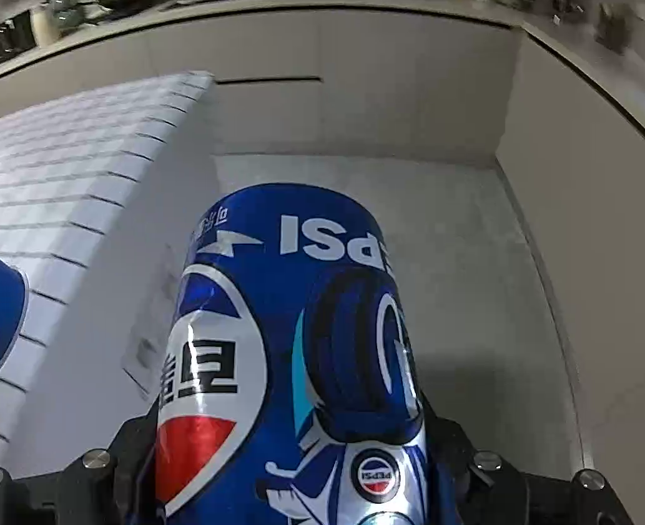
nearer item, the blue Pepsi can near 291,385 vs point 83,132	the blue Pepsi can near 291,385
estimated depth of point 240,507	0.062 meters
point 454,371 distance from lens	1.096 meters
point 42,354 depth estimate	0.215 meters
